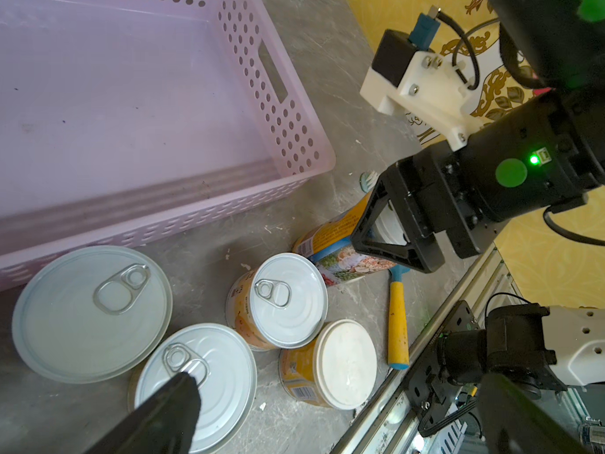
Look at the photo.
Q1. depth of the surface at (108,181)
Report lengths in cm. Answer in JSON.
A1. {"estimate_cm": 27.5}

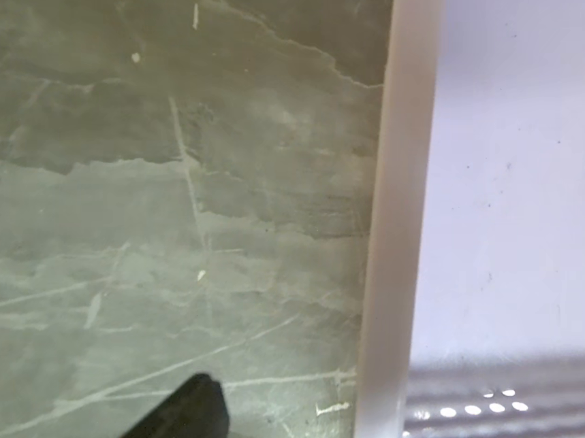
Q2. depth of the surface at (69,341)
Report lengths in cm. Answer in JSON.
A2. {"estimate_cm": 18.7}

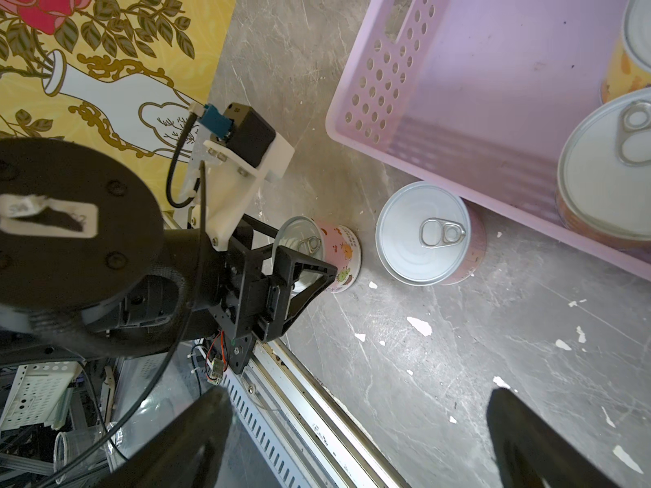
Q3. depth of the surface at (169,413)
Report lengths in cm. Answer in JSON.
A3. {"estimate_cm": 53.9}

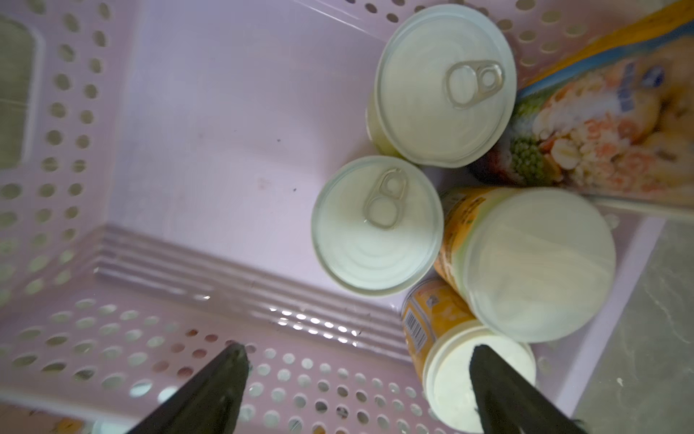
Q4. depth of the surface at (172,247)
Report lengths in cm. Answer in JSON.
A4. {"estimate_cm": 19.2}

